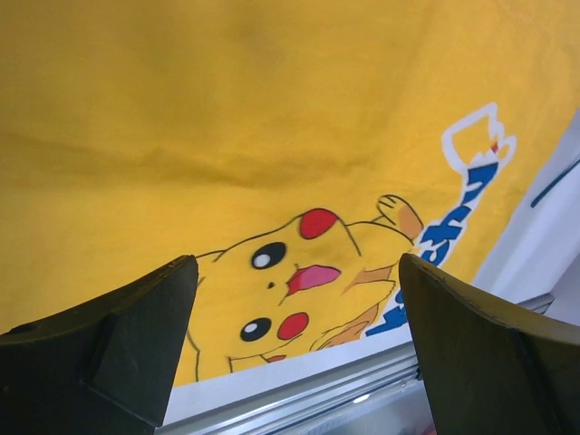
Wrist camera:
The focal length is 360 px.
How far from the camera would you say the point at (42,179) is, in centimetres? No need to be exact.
about 17cm

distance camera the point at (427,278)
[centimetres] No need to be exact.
about 12cm

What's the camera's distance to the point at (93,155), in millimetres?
about 174mm

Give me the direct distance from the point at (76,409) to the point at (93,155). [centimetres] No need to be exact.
about 14cm

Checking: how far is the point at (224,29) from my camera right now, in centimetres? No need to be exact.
about 17cm

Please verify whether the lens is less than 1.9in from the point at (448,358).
no

